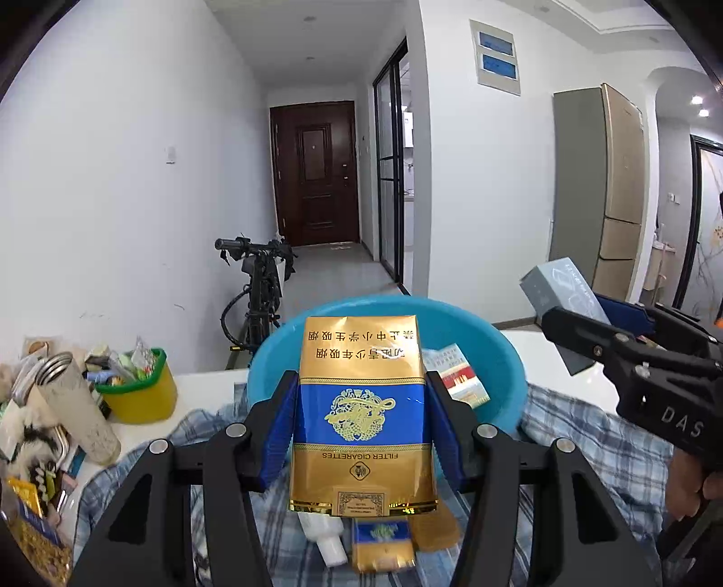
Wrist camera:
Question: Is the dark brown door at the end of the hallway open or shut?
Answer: It is shut.

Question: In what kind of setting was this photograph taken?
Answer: The photograph was taken inside a home with white walls.

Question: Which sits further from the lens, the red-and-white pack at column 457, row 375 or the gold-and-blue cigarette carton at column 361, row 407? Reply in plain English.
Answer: The red-and-white pack, I'd say.

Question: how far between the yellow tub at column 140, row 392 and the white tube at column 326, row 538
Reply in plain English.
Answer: ~32.1 cm

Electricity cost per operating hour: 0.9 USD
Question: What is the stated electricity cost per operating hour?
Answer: 0.9 USD

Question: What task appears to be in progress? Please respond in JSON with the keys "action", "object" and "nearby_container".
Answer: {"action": "holding or moving a pack with a gripper", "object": "gold and blue cigarette pack", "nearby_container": "teal basin"}

